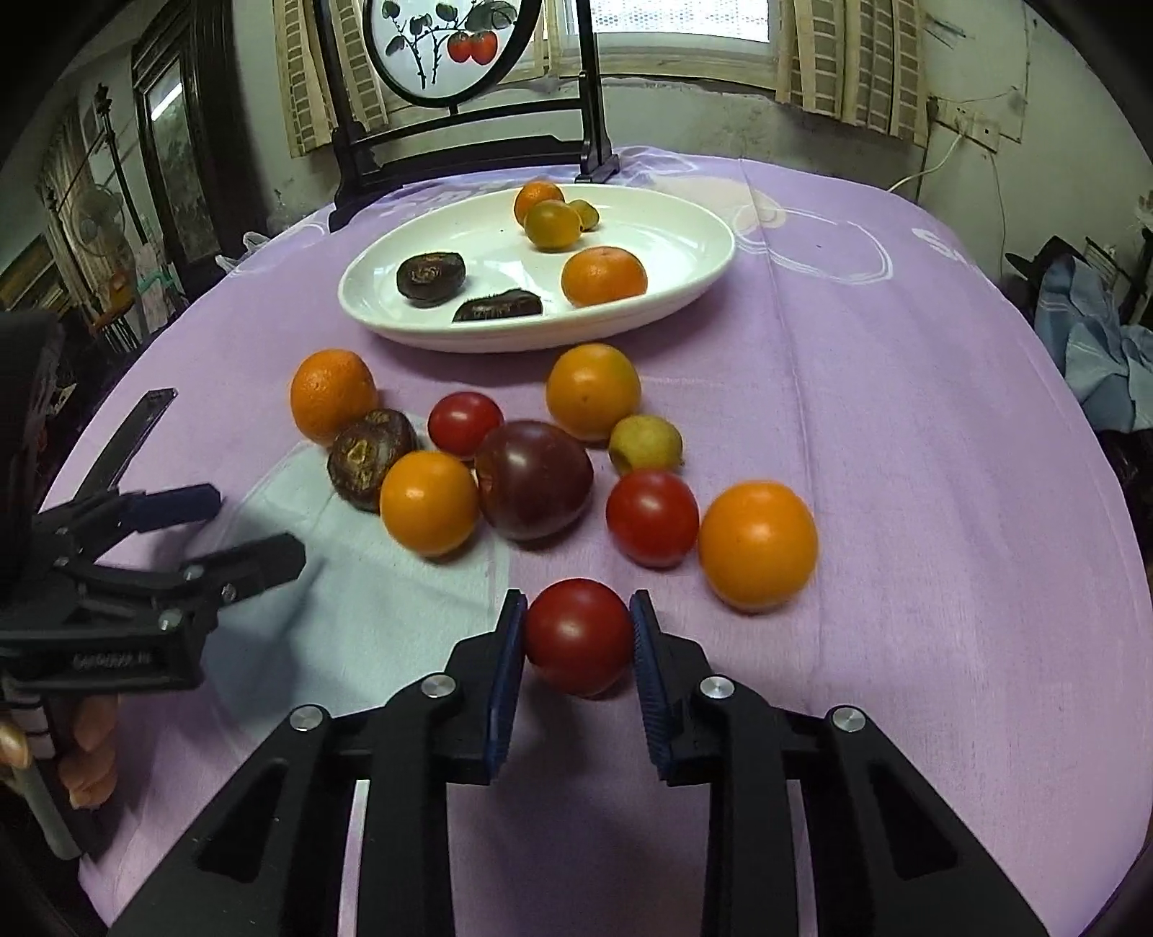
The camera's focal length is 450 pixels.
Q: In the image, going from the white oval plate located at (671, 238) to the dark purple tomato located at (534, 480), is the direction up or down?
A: Down.
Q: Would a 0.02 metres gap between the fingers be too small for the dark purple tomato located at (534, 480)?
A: Yes.
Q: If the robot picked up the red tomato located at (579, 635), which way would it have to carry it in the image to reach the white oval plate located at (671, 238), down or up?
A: Up.
